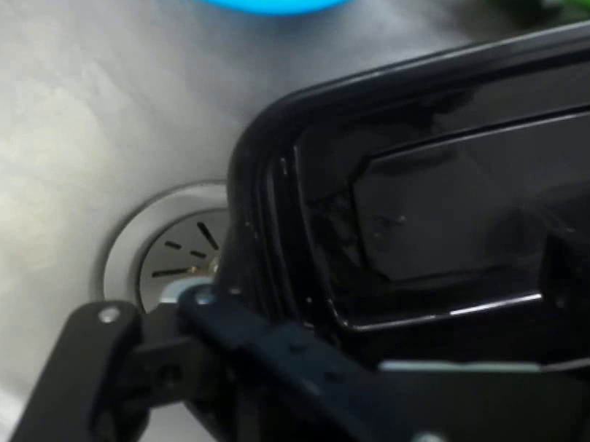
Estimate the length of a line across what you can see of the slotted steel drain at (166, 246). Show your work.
True size ≈ 3.7 cm
Endpoints: (146, 206), (183, 279)
Size in pixels = √((183 − 146)² + (279 − 206)²) = 82 px
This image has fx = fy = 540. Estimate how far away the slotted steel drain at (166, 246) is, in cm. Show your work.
Depth = focal length × true size ÷ size in pixels = 540 × 3.7 ÷ 82 = 24.4 cm
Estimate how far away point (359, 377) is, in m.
0.084
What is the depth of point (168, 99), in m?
0.209
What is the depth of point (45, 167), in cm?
21.7
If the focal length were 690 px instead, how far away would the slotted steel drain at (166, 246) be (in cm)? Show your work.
Depth = focal length × true size ÷ size in pixels = 690 × 3.7 ÷ 82 = 31.1 cm
